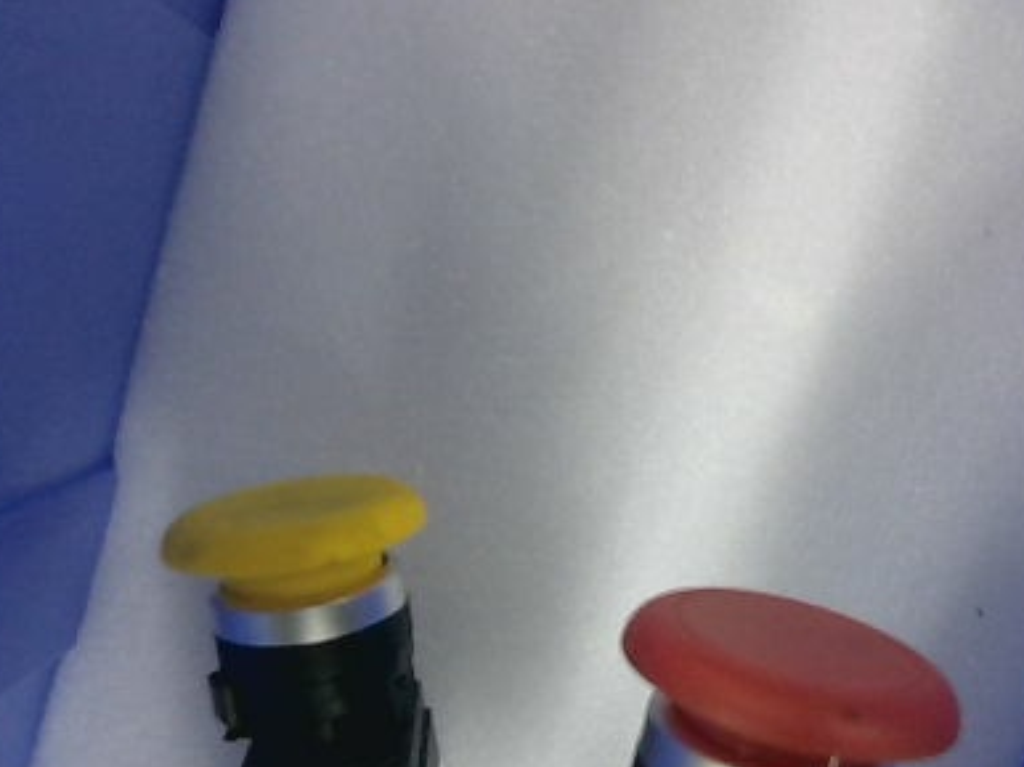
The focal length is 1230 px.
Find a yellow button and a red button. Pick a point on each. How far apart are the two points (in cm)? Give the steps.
Yellow button: at (293, 542), depth ≈ 18.1 cm
Red button: at (789, 688), depth ≈ 13.9 cm
Gap across the image ≈ 6.8 cm
Depth gap = 18.1 - 13.9 = 4.2 cm
Straight-line distance = √(gap across the image² + depth gap²) = √(6.8² + 4.2²) = 8.0 cm
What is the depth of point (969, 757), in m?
0.24
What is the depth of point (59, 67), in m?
0.15
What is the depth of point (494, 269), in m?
0.22
